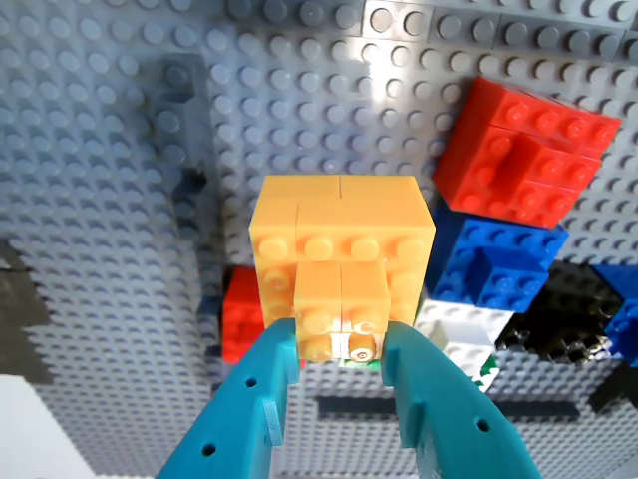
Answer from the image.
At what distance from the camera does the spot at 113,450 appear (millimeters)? 217 mm, roughly.
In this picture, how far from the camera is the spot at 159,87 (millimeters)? 90 mm from the camera.
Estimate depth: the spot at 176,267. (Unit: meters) Depth: 0.124 m.
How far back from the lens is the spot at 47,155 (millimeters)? 102 mm.
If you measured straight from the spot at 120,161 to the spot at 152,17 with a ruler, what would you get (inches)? About 1.6 in.
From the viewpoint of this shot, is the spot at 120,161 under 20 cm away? yep
